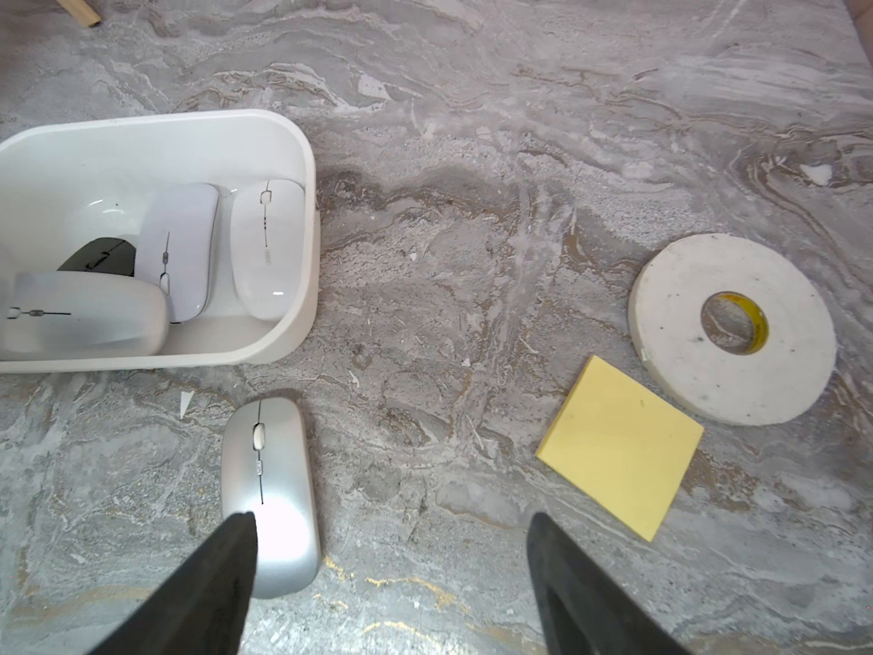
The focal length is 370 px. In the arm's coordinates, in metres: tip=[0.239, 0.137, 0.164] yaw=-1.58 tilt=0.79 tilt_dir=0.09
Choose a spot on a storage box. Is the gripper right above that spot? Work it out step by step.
Storage box: at (144, 123)
Spot straight below the gripper: (416, 485)
Error right in the picture ~ -0.188 m
Error up in the picture ~ 0.224 m
Picture right, in the arm's axes = (cos(yaw), sin(yaw)) = (cos(-1.58), sin(-1.58)) = (-0.009, -1.000)
Picture up, in the arm's axes = (-sin(yaw), cos(yaw)) = (1.000, -0.009)
Move = error right * picture right + error up * picture up = -0.188 * (-0.009, -1.000) + 0.224 * (1.000, -0.009) = (0.226, 0.186) m
Target = tip + move = (0.239, 0.137) + (0.226, 0.186) = (0.465, 0.323) m
Length of the move = sqrt(0.226**2 + 0.186**2) = 0.293 m
Lined up (within 0.02 m)? 0.293 >= 0.02, so no
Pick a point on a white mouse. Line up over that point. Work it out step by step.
White mouse: at (81, 314)
Spot straight below the gripper: (416, 485)
Error right in the picture ~ -0.210 m
Error up in the picture ~ 0.094 m
Picture right, in the arm's axes = (cos(yaw), sin(yaw)) = (cos(-1.58), sin(-1.58)) = (-0.009, -1.000)
Picture up, in the arm's axes = (-sin(yaw), cos(yaw)) = (1.000, -0.009)
Move = error right * picture right + error up * picture up = -0.210 * (-0.009, -1.000) + 0.094 * (1.000, -0.009) = (0.096, 0.209) m
Target = tip + move = (0.239, 0.137) + (0.096, 0.209) = (0.335, 0.346) m
Length of the move = sqrt(0.096**2 + 0.209**2) = 0.230 m
Lined up before the move (within 0.02 m)? 0.230 >= 0.02, so no
